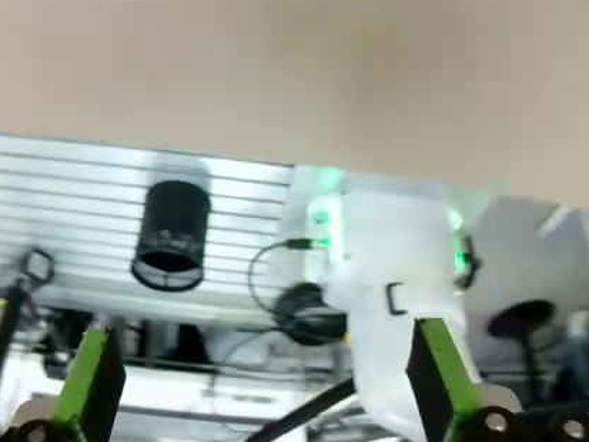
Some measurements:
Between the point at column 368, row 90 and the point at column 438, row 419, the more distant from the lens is the point at column 368, row 90.
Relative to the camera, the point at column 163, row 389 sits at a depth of 77.2 centimeters.
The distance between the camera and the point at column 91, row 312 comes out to 78.9 centimeters.
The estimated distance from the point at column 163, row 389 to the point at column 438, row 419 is 73.7 centimeters.
